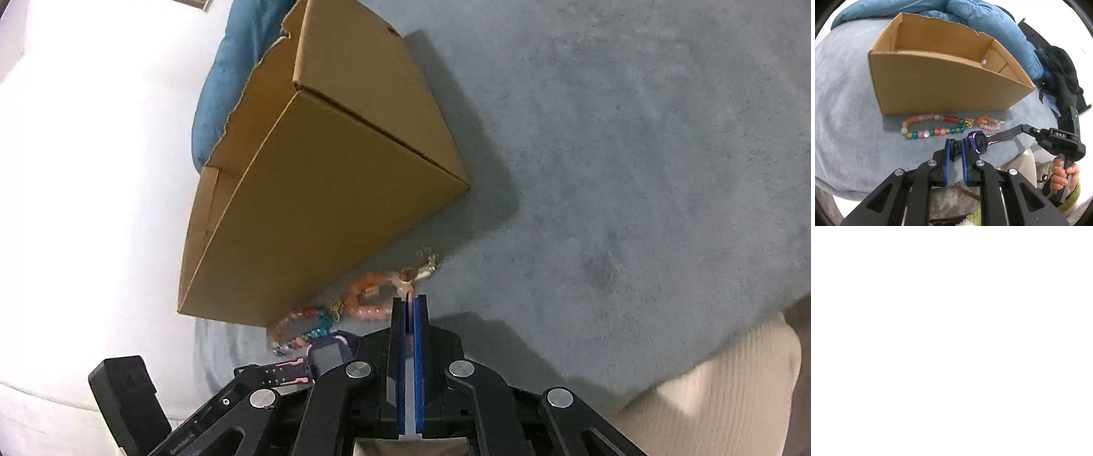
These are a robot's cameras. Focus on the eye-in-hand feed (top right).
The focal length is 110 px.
- What is the Euclidean distance between the open cardboard box at pixel (x=947, y=87) and the point at (x=901, y=92)? Round it.
- 5 cm
- Depth of the open cardboard box at pixel (x=947, y=87) from the viewer? Round it.
- 12 cm
- Work out whether the point at (x=969, y=126) or the point at (x=924, y=136) is the more distant one.
- the point at (x=969, y=126)
- How far away does the point at (x=942, y=45) sit from the point where this was shot? Round it.
- 26 cm
- Give me the depth of the point at (x=892, y=64). Round it.
- 7 cm
- What's the depth to the point at (x=901, y=92)? Round it.
- 11 cm
- Depth of the point at (x=901, y=37) from the viewer? Round it.
- 19 cm
